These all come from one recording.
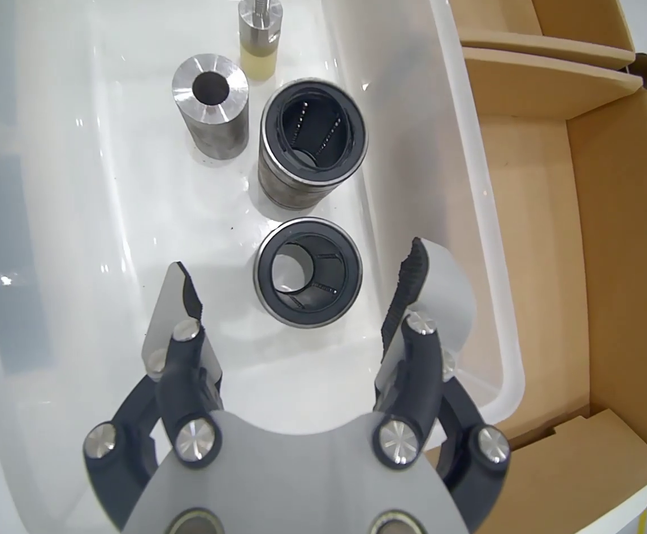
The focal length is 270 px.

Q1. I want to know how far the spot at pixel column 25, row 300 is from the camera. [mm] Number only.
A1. 155

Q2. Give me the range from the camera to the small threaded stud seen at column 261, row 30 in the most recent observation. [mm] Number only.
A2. 140

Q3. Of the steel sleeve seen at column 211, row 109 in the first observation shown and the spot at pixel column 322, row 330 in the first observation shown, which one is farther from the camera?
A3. spot at pixel column 322, row 330 in the first observation shown

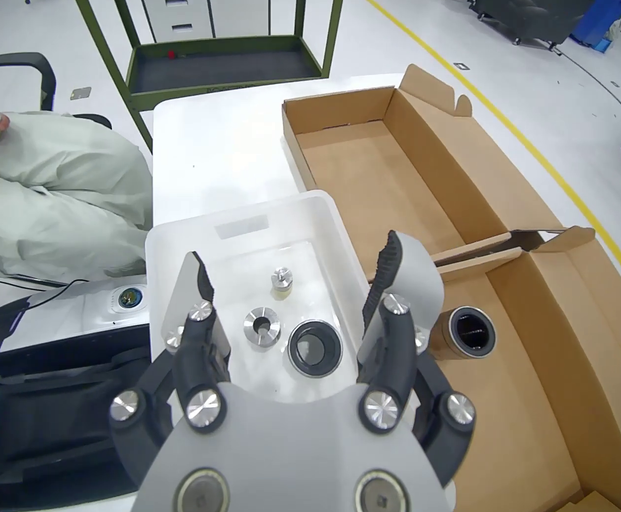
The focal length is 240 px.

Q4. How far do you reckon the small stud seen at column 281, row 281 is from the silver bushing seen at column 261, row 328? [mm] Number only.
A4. 54

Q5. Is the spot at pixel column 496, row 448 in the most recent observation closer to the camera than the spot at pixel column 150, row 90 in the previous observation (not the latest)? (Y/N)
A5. N

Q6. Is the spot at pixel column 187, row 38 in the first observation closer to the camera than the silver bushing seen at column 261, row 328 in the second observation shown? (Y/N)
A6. Y

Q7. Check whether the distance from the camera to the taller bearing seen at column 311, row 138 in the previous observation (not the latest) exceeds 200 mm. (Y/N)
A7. N

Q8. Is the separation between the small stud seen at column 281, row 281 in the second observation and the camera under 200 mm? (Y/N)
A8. N

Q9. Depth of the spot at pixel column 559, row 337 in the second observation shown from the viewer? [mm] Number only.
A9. 260

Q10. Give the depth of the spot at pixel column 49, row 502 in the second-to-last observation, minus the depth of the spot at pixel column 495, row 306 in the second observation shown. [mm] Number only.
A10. -160

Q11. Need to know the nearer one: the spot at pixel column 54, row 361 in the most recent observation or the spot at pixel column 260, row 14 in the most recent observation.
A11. spot at pixel column 54, row 361 in the most recent observation

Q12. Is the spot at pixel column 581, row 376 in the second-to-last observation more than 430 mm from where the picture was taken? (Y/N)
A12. N

